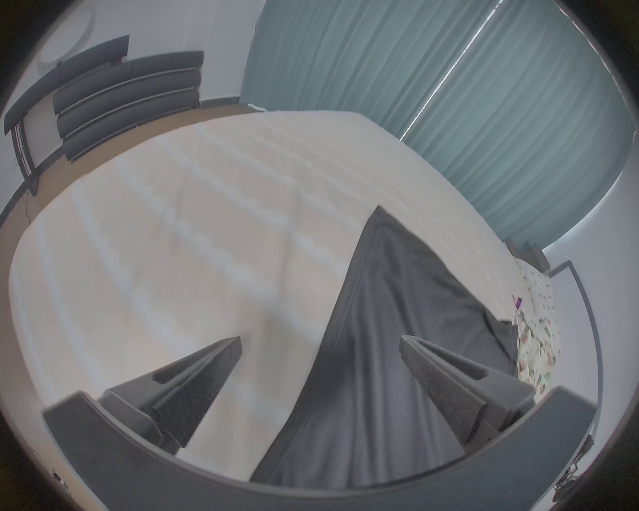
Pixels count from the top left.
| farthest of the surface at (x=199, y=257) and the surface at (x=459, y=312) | surface at (x=459, y=312) |
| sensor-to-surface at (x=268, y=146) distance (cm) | 28.3 |
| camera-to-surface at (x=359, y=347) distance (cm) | 15.2 |
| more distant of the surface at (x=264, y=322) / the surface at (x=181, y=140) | surface at (x=181, y=140) |
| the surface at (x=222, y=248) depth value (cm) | 15.5 |
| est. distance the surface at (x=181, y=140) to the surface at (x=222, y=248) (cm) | 24.0 |
